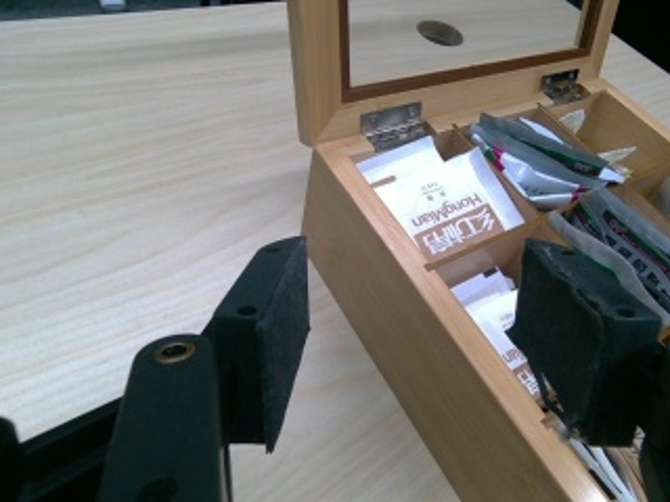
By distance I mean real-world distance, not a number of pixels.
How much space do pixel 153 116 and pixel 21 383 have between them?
18.7 cm

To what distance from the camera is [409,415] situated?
21.4 centimetres

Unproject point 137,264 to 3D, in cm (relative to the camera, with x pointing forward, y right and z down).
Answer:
(24.7, -10.3, 0.7)

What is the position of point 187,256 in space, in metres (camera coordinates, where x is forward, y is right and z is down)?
(0.254, -0.079, 0.003)

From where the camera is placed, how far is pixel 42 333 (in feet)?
0.720

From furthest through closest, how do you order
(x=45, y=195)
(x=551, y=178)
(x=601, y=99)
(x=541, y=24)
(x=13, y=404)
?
(x=541, y=24), (x=601, y=99), (x=45, y=195), (x=551, y=178), (x=13, y=404)

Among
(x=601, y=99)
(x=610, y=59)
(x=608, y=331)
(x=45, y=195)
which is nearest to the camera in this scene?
(x=608, y=331)

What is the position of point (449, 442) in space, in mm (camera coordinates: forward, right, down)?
(189, 49, 82)

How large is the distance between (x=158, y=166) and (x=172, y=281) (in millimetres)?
87

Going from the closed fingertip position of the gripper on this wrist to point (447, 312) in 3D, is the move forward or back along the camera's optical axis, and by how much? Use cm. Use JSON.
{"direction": "forward", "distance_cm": 5.6}

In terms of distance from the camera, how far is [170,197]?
277mm

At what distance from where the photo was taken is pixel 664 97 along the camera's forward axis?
452 mm

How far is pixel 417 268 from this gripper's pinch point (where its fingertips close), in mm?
68

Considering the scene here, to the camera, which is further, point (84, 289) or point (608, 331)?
point (84, 289)

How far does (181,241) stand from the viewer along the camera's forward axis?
260 mm

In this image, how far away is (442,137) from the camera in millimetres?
234

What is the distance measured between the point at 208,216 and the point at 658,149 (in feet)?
0.929

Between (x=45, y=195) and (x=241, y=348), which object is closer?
(x=241, y=348)

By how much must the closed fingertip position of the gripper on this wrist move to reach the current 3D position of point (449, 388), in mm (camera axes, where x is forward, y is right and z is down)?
(64, 24, 48)

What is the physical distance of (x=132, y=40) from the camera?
1.201 feet

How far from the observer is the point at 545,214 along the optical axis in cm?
21.9

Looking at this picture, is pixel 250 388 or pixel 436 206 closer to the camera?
pixel 250 388

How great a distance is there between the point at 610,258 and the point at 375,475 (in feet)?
0.466

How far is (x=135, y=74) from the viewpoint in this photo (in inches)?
13.47

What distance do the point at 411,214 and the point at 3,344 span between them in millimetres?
192

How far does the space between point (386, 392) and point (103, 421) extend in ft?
0.565

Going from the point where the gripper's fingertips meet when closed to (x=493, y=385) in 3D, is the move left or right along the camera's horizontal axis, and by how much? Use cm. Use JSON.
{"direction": "right", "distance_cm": 3.4}
